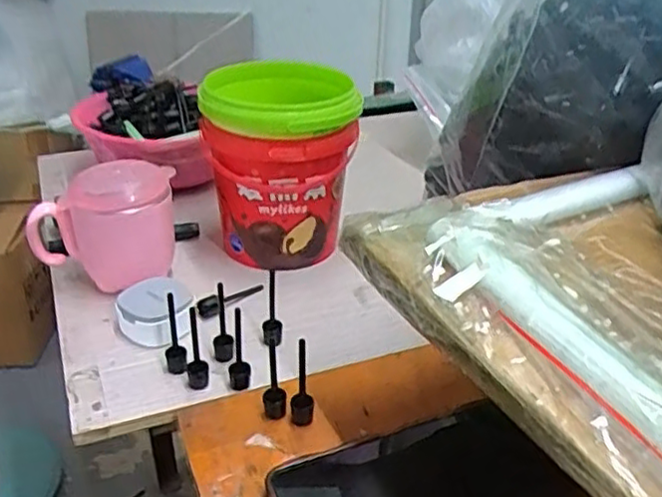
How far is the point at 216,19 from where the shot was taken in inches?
48.30

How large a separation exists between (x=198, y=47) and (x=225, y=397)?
92.3 centimetres

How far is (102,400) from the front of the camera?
1.482 feet

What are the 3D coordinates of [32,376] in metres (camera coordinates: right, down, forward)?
(-0.674, 0.289, 1.520)

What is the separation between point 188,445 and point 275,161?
0.23 m

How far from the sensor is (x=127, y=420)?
0.44 metres

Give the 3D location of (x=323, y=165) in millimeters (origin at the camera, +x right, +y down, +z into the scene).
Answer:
(-6, -68, 548)

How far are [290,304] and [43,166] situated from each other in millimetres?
397

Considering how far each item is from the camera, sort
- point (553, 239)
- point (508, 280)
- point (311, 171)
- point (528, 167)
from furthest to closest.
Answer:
point (311, 171) → point (528, 167) → point (553, 239) → point (508, 280)

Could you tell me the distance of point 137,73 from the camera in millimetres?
842

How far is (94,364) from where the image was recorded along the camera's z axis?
48.4 cm

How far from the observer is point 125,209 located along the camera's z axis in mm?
517

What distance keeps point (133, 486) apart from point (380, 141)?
2.681 feet

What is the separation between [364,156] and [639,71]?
47.7cm

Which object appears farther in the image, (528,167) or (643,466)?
(528,167)

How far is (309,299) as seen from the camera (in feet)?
1.85

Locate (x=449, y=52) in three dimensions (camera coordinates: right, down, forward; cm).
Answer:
(13.8, -22.9, 78.7)

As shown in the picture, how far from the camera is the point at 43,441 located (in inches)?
52.28

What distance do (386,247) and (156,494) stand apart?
1.06 metres

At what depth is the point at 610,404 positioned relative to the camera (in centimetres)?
24.8

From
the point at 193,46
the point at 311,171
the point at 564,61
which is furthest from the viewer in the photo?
the point at 193,46

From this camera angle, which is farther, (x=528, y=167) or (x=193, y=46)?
(x=193, y=46)

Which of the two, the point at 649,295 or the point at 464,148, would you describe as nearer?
the point at 649,295
